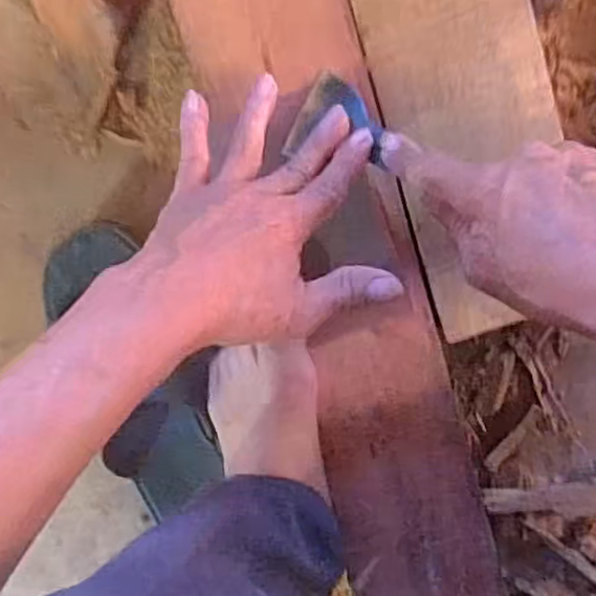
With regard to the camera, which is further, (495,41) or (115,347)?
(495,41)

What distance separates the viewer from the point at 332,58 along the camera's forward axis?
425mm

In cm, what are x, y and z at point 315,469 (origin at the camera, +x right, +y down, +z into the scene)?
(1.2, 11.1, 44.0)

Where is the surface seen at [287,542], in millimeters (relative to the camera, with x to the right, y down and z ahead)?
(-6, 137, 380)

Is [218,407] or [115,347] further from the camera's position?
[218,407]

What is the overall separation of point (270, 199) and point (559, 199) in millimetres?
143

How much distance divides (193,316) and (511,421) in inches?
11.73

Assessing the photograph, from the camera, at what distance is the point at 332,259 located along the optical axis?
1.440 feet

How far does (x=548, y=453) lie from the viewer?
515 mm

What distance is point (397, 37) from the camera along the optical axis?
0.42 meters

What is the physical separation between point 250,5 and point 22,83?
0.21 m

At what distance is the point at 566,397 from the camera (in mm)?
511

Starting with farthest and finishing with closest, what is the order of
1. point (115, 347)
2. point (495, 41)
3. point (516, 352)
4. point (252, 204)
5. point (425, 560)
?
1. point (516, 352)
2. point (425, 560)
3. point (495, 41)
4. point (252, 204)
5. point (115, 347)

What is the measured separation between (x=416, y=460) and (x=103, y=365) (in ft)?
0.77

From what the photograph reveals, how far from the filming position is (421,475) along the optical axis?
44.8cm

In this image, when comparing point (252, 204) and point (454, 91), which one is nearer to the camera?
point (252, 204)

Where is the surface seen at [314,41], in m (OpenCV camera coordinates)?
(0.010, -0.154, 0.425)

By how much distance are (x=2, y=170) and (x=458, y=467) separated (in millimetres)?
402

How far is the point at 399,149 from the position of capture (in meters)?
0.39

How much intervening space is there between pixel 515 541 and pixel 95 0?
1.648ft

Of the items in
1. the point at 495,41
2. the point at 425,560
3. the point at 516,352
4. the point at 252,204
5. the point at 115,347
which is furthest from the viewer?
the point at 516,352

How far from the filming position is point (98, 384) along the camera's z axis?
11.32 inches

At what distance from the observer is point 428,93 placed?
1.379ft
